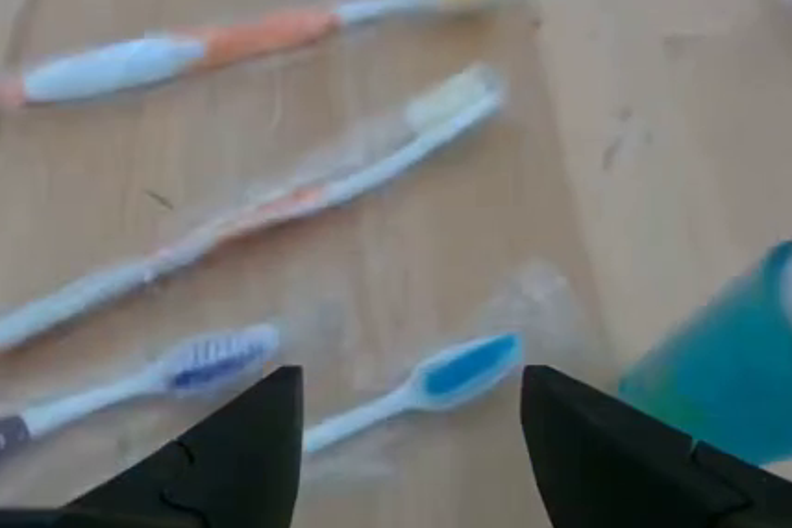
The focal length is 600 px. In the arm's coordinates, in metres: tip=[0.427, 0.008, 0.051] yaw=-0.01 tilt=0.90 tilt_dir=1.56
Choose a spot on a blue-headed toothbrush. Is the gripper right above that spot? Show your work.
Blue-headed toothbrush: pixel (411, 389)
Where the gripper would land: (395, 459)
Gap right in the image: about 0.005 m
Gap up in the image: about 0.018 m
Image right, in the arm's axes = (cos(yaw), sin(yaw)) = (cos(-0.01), sin(-0.01)) = (1.000, -0.010)
Image up, in the arm's axes = (-sin(yaw), cos(yaw)) = (0.010, 1.000)
Move = gap right * image right + gap up * image up = 0.005 * (1.000, -0.010) + 0.018 * (0.010, 1.000) = (0.005, 0.018) m
Target = tip + move = (0.427, 0.008) + (0.005, 0.018) = (0.432, 0.026) m
Length of the move = sqrt(0.005^2 + 0.018^2) = 0.019 m
Lined up (within 0.02 m)? 0.019 < 0.02, so yes
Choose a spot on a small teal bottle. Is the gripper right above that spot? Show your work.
Small teal bottle: pixel (768, 362)
Where the gripper would land: (395, 459)
Gap right in the image: about 0.061 m
Gap up in the image: about 0.002 m
Image right, in the arm's axes = (cos(yaw), sin(yaw)) = (cos(-0.01), sin(-0.01)) = (1.000, -0.010)
Image up, in the arm's axes = (-sin(yaw), cos(yaw)) = (0.010, 1.000)
Move = gap right * image right + gap up * image up = 0.061 * (1.000, -0.010) + 0.002 * (0.010, 1.000) = (0.061, 0.001) m
Target = tip + move = (0.427, 0.008) + (0.061, 0.001) = (0.488, 0.009) m
Length of the move = sqrt(0.061^2 + 0.001^2) = 0.061 m
Lined up (within 0.02 m)? 0.061 >= 0.02, so no
